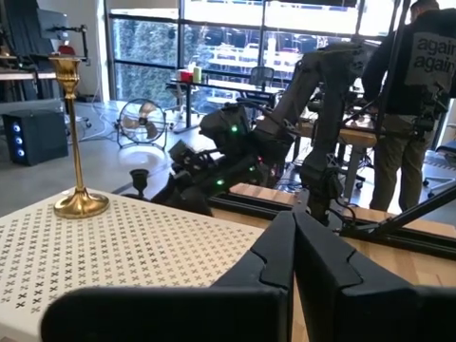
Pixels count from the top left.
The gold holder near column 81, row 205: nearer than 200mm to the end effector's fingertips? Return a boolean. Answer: False
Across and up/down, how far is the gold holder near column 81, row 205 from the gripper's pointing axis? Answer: Left by 263mm / down by 127mm
